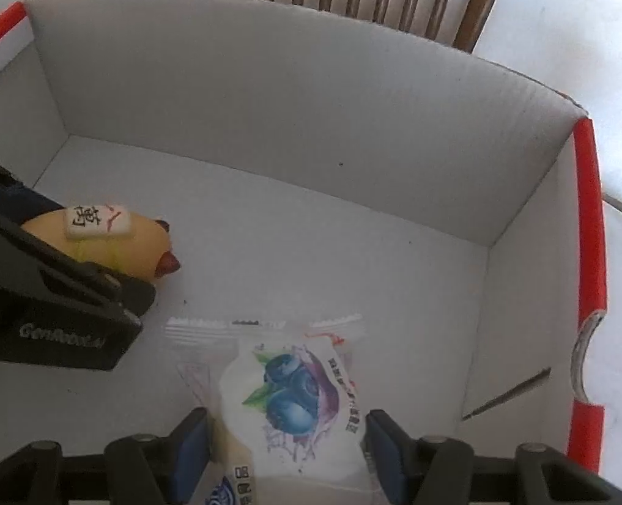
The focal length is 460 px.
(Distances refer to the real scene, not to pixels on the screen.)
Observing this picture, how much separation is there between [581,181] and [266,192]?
159 mm

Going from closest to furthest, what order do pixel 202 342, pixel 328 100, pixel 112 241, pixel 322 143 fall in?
pixel 202 342 → pixel 112 241 → pixel 328 100 → pixel 322 143

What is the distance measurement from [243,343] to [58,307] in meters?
0.066

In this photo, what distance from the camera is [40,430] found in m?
0.170

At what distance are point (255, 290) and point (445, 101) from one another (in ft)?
0.401

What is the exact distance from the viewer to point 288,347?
142 mm

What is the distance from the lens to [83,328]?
0.335 feet

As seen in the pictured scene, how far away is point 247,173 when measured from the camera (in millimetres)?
251

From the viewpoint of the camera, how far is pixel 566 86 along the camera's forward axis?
0.798 meters

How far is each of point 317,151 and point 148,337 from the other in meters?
0.121

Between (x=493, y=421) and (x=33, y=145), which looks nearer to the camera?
(x=493, y=421)

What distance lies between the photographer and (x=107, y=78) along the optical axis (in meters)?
0.212

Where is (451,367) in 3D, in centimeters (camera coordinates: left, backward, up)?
(-6.7, -20.5, -5.3)

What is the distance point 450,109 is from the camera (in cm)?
17.8

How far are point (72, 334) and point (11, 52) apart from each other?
0.176m

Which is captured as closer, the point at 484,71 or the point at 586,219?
the point at 586,219

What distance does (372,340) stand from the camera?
0.685ft

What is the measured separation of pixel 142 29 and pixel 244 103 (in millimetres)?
62

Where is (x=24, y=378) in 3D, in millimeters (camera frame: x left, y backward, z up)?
(137, -181, -57)

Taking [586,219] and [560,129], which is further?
[560,129]

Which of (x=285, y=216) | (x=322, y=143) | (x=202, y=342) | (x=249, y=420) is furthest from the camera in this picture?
(x=285, y=216)

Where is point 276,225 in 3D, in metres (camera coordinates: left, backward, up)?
(0.018, -0.236, 0.014)

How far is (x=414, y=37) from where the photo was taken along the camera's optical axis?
159 mm
